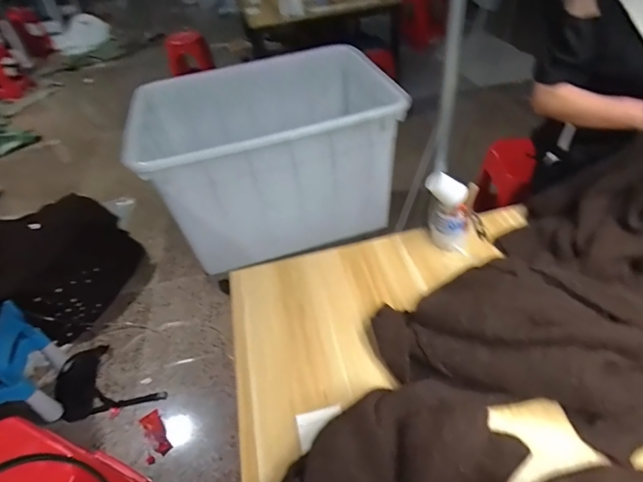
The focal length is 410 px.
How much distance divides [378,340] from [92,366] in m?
1.297

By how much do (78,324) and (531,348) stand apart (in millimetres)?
1753

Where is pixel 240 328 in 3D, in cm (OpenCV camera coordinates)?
(-16.1, 17.6, 83.8)

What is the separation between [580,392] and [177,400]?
1.301 metres

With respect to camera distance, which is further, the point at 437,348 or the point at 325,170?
the point at 325,170

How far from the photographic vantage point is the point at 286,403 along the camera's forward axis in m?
0.721

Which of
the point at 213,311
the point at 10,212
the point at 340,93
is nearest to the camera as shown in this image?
the point at 213,311

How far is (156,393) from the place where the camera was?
4.932 ft

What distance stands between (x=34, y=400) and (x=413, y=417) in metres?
1.380

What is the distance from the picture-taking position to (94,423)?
1473 mm

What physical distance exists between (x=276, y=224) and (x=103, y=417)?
0.917 meters

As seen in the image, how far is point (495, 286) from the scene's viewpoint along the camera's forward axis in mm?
697

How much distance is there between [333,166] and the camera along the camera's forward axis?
1487 millimetres

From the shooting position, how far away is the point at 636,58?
0.753 meters

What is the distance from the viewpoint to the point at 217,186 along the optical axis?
1.403 meters

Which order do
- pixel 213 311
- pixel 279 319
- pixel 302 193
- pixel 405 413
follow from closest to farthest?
pixel 405 413 → pixel 279 319 → pixel 302 193 → pixel 213 311

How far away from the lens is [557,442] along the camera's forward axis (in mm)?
613

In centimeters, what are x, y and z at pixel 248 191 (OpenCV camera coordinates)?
(-25.3, -17.3, 146.0)

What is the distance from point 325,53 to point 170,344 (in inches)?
60.85

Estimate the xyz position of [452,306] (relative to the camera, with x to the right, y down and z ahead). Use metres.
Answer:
(0.229, 0.113, 0.707)

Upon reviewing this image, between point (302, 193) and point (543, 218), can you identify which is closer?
point (543, 218)

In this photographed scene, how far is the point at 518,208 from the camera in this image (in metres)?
1.004

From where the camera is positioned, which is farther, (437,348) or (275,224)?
(275,224)
